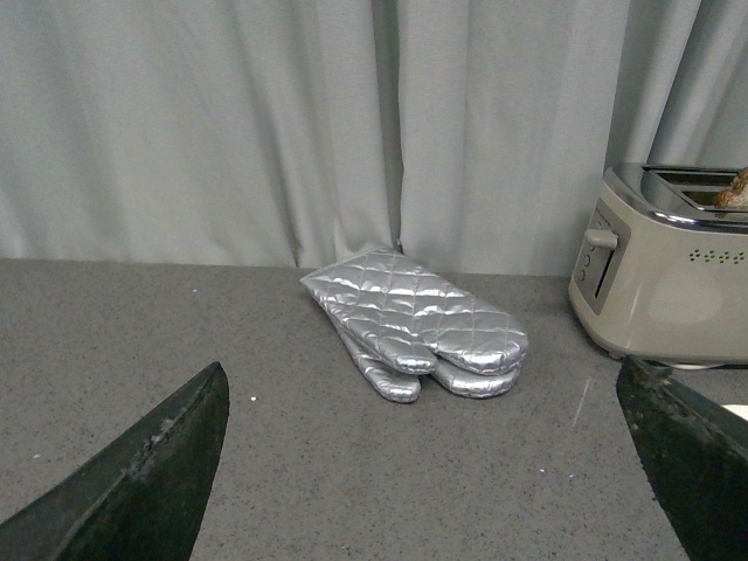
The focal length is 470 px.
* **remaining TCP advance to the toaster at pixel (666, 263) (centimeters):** 32.2
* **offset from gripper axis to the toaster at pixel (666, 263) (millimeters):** 275 to the right and 138 down
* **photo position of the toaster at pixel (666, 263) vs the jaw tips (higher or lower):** higher
